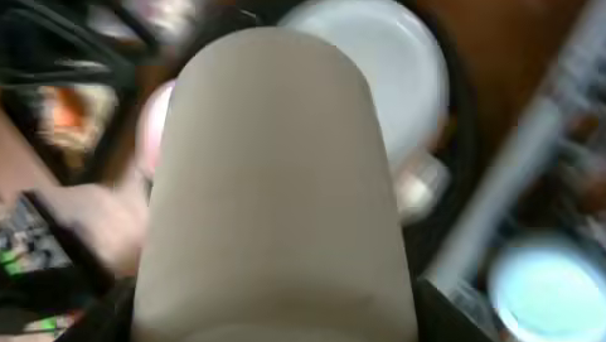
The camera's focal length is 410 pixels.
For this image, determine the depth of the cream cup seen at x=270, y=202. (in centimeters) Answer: That's 8.2 centimeters.
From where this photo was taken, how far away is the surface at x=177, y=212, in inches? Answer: Somewhere near 3.4 inches.
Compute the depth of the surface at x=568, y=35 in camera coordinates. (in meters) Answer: That's 0.330 meters.
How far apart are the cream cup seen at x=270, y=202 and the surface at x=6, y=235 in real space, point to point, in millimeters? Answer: It's about 698 millimeters.
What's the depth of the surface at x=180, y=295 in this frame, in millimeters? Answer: I'd say 75 millimeters.
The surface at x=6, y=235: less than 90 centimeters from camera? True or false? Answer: true
